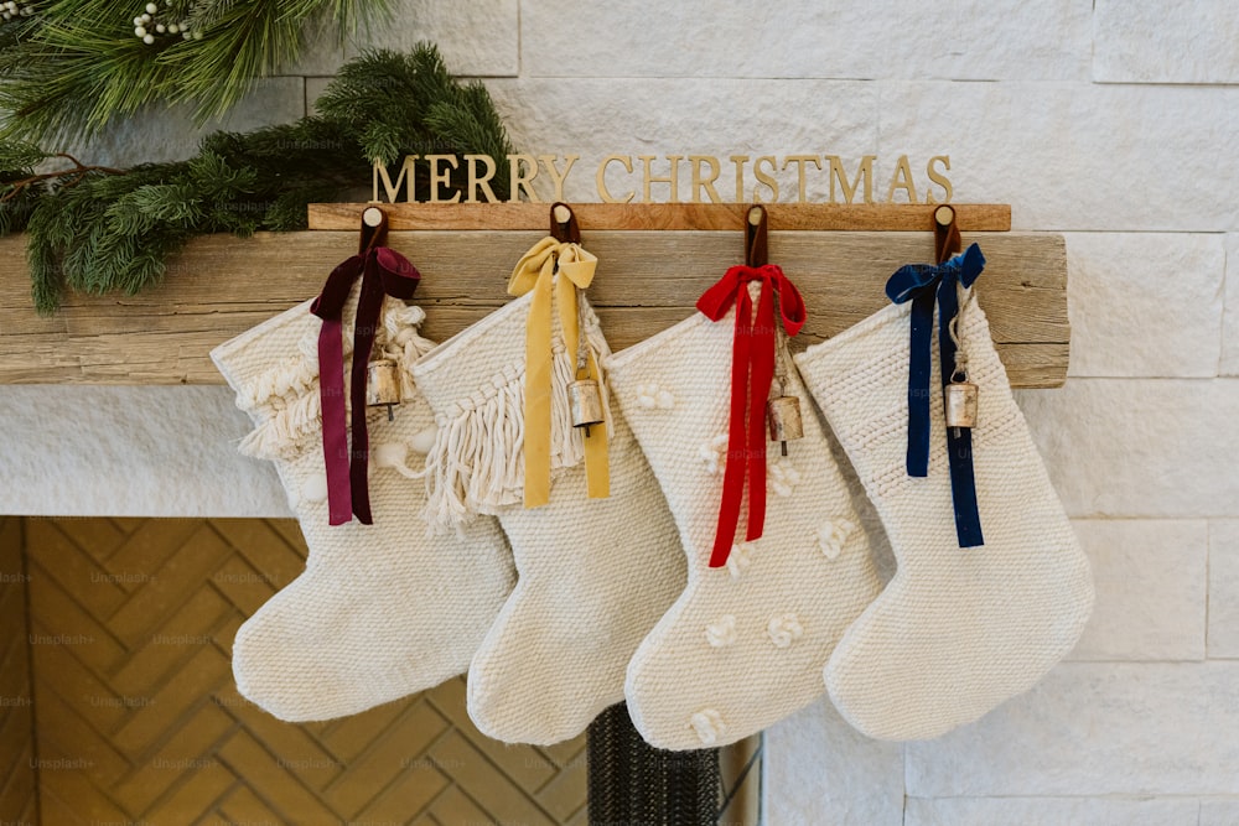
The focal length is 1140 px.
Taking 0.6 meters as the threshold, is the blue velvet bow at (918, 375) beyond it from the camera?
(a) Yes (b) No
(a)
Taking 2 meters as the threshold, is the weathered wooden plank at (657, 213) beyond it from the camera?
(a) Yes (b) No
(b)
Taking 3 meters as the threshold, is the white knit christmas stocking at (548, 540) beyond it from the camera?
(a) No (b) Yes
(a)
